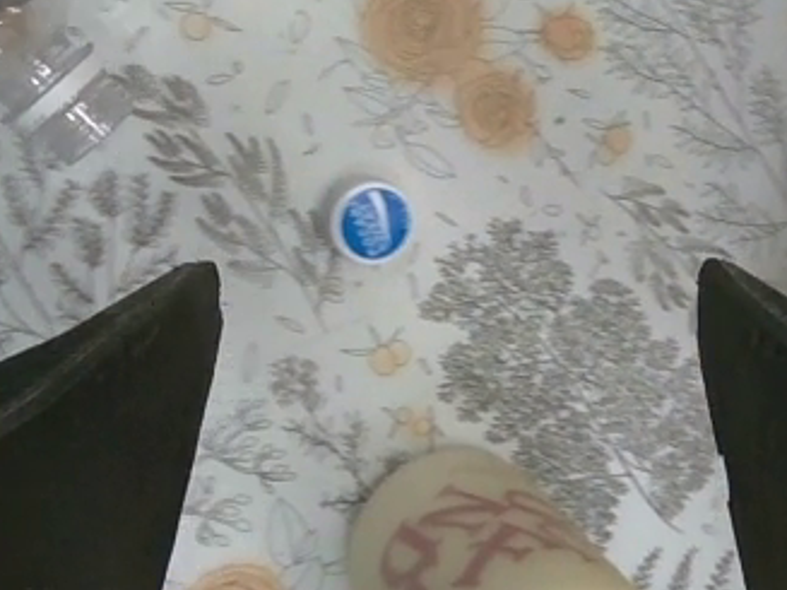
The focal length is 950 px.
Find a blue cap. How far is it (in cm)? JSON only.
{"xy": [371, 222], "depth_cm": 32.0}
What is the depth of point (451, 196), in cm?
34.3
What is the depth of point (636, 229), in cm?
37.0
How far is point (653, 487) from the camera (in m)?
0.385
